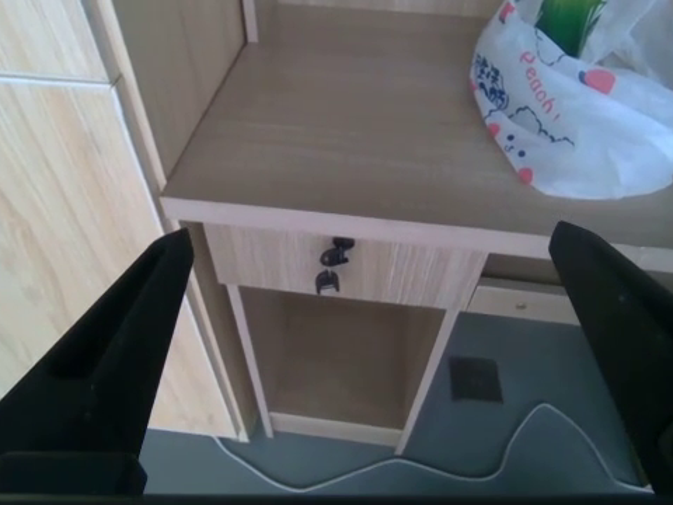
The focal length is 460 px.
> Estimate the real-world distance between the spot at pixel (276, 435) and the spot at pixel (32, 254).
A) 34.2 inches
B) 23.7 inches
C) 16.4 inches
B) 23.7 inches
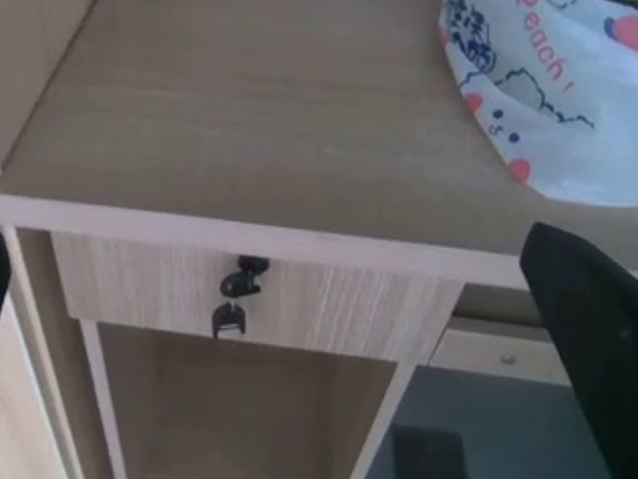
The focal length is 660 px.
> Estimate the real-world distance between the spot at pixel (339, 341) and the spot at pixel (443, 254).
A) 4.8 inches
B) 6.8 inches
A) 4.8 inches
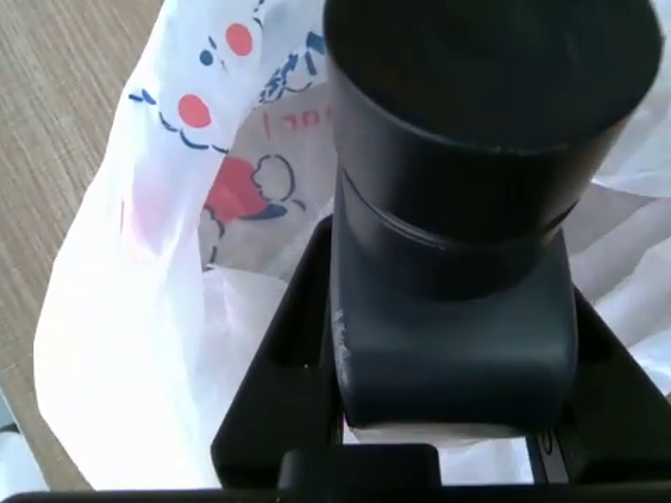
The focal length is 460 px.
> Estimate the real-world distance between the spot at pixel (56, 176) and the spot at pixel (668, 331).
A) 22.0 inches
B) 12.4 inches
B) 12.4 inches
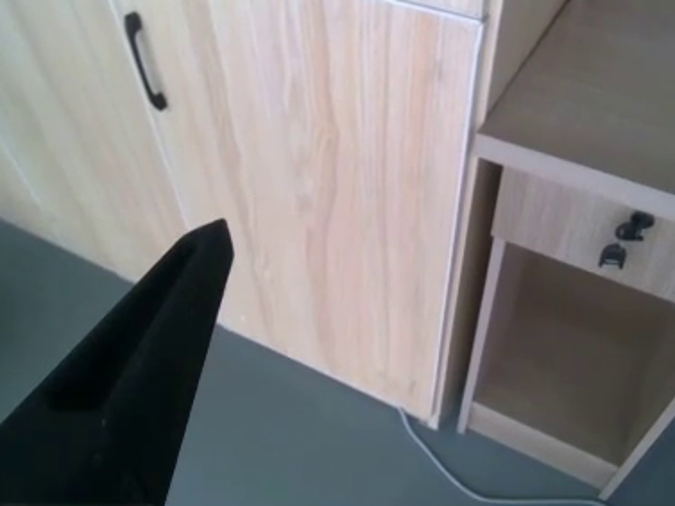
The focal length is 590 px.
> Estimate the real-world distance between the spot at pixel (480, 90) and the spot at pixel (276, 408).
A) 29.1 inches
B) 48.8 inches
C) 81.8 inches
A) 29.1 inches
